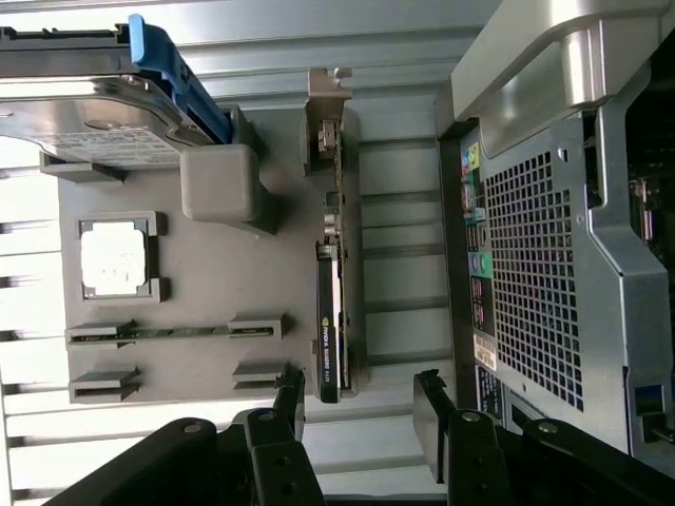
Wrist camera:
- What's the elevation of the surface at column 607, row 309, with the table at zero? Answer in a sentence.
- The surface at column 607, row 309 is 16.1 cm above the table.
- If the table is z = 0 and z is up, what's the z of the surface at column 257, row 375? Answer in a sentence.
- Relative to the table, the height of the surface at column 257, row 375 is 2.7 cm.
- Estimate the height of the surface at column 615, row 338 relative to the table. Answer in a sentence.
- Measured up from the table, the surface at column 615, row 338 is at 16.4 cm.
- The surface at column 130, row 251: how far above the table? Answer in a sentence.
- Measured up from the table, the surface at column 130, row 251 is at 2.3 cm.
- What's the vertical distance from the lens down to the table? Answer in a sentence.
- The camera is 30.9 cm above the table.
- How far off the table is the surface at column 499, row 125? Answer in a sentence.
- Measured up from the table, the surface at column 499, row 125 is at 7.8 cm.
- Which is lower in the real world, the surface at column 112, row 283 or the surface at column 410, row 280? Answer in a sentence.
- The one that's lower is the surface at column 410, row 280.
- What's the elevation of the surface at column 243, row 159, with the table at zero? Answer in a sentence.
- Relative to the table, the height of the surface at column 243, row 159 is 14.7 cm.
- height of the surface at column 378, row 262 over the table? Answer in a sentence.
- The surface at column 378, row 262 is 0.0 cm above the table.
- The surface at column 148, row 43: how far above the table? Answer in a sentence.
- The surface at column 148, row 43 is 16.4 cm above the table.
